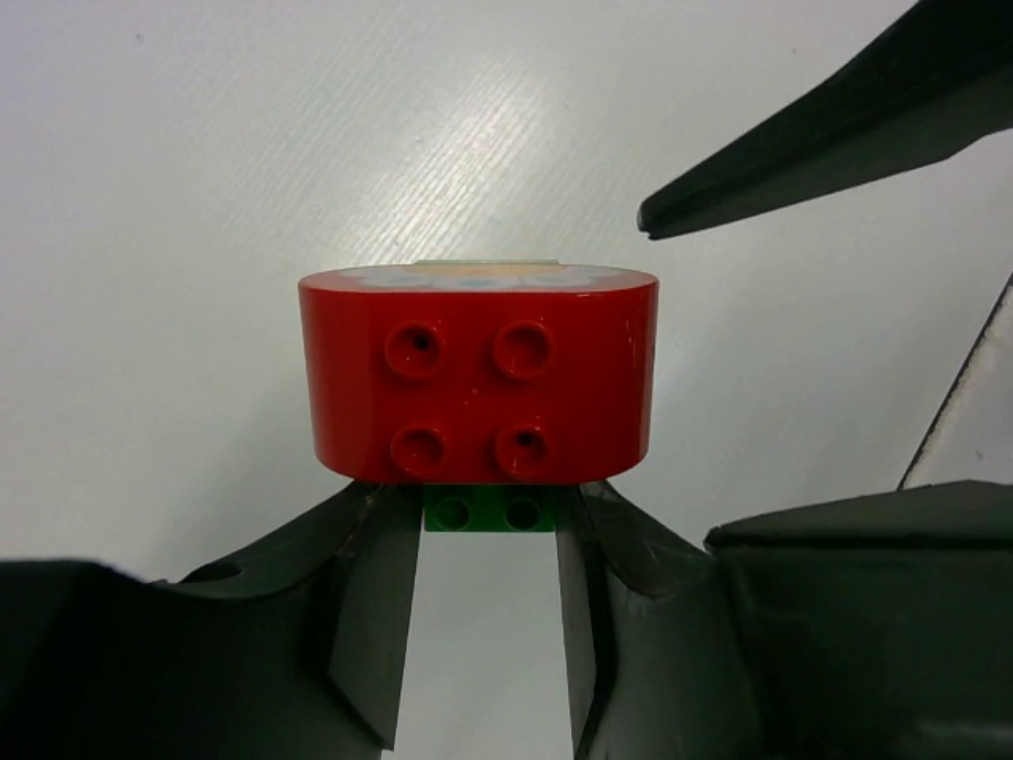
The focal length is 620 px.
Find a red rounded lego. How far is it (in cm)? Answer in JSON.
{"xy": [478, 376], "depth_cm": 9.7}
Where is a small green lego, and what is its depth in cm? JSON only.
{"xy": [488, 510], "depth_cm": 13.1}
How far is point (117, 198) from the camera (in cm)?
28.0
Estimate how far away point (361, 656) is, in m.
0.09
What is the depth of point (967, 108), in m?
0.09
